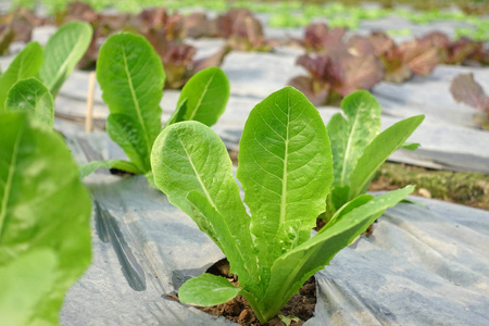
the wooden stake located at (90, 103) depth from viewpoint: 103.5 centimeters
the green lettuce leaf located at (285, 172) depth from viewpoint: 64.3 centimeters
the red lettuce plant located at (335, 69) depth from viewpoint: 116.6 centimeters
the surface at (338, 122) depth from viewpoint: 81.4 centimeters
